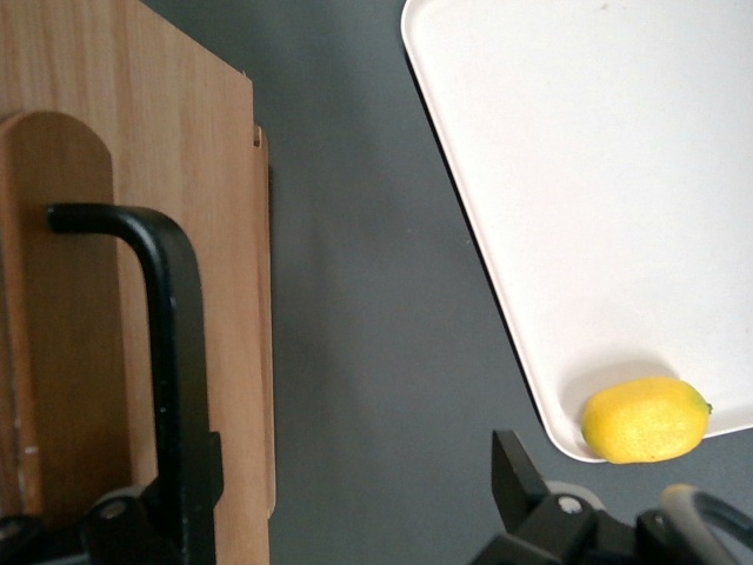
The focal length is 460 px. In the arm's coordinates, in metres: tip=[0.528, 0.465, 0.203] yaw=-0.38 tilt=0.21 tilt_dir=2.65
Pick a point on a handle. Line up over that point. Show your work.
Handle: pixel (190, 462)
Where the gripper would land: (427, 319)
Error right in the image ≈ -0.026 m
Error up in the image ≈ 0.016 m (as if seen from straight overhead; perspective puts the point's pixel below the landing spot)
Image right, in the arm's axes = (cos(yaw), sin(yaw)) = (cos(-0.38), sin(-0.38)) = (0.929, -0.371)
Image up, in the arm's axes = (-sin(yaw), cos(yaw)) = (0.371, 0.929)
Move = error right · image right + error up · image up = -0.026 · (0.929, -0.371) + 0.016 · (0.371, 0.929) = (-0.018, 0.025) m
New position = tip + move = (0.528, 0.465) + (-0.018, 0.025) = (0.510, 0.490) m
Length of the move = √((-0.018)² + 0.025²) = 0.031 m
Lined up before the move (within 0.02 m)? 0.031 ≥ 0.02, so no
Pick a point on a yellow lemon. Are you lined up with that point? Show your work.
Yellow lemon: pixel (652, 418)
Where the gripper would land: (427, 319)
Error right in the image ≈ 0.155 m
Error up in the image ≈ -0.056 m
Image right, in the arm's axes = (cos(yaw), sin(yaw)) = (cos(-0.38), sin(-0.38)) = (0.929, -0.371)
Image up, in the arm's axes = (-sin(yaw), cos(yaw)) = (0.371, 0.929)
Move = error right · image right + error up · image up = 0.155 · (0.929, -0.371) + (-0.056) · (0.371, 0.929) = (0.123, -0.110) m
New position = tip + move = (0.528, 0.465) + (0.123, -0.110) = (0.651, 0.355) m
Length of the move = √(0.123² + (-0.110)²) = 0.165 m
Lined up (within 0.02 m)? 0.165 ≥ 0.02, so no
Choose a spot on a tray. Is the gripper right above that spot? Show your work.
Tray: pixel (592, 118)
Where the gripper would land: (427, 319)
Error right in the image ≈ 0.122 m
Error up in the image ≈ 0.150 m
Image right, in the arm's axes = (cos(yaw), sin(yaw)) = (cos(-0.38), sin(-0.38)) = (0.929, -0.371)
Image up, in the arm's axes = (-sin(yaw), cos(yaw)) = (0.371, 0.929)
Move = error right · image right + error up · image up = 0.122 · (0.929, -0.371) + 0.150 · (0.371, 0.929) = (0.169, 0.094) m
New position = tip + move = (0.528, 0.465) + (0.169, 0.094) = (0.697, 0.559) m
Length of the move = √(0.169² + 0.094²) = 0.193 m
Lined up (within 0.02 m)? 0.193 ≥ 0.02, so no
